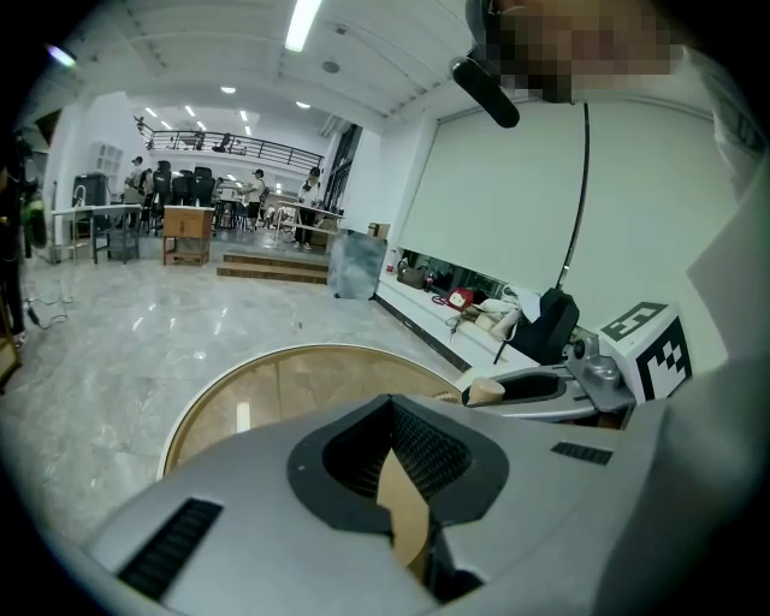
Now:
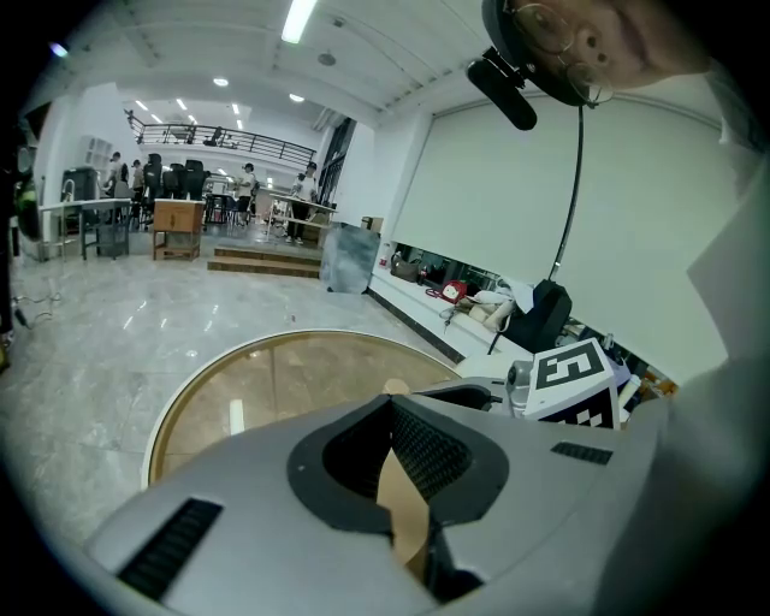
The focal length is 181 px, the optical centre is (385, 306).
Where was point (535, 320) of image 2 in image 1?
[542, 330]
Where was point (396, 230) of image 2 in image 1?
[402, 236]
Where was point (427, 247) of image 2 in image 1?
[434, 254]
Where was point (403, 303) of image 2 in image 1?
[410, 310]
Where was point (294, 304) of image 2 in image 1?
[301, 311]
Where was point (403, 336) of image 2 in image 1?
[409, 343]
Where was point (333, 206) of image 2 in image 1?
[341, 212]
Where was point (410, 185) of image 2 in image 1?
[417, 191]
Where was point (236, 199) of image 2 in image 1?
[245, 204]
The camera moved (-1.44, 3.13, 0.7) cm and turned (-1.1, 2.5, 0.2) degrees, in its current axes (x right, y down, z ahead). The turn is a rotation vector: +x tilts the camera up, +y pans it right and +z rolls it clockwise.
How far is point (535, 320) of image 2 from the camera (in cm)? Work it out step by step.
In image 1: (542, 330)
Lens distortion: too large to triangulate
Depth by eye: about 84.9 cm
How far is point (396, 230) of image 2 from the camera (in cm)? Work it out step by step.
In image 1: (402, 236)
Lens distortion: small
Corrected for the turn = (402, 236) rotated by (1.1, -2.5, -0.2) degrees = (394, 232)
Parallax in x = 394 - 396 = -2 px, too small to triangulate
Depth by eye: about 213.9 cm
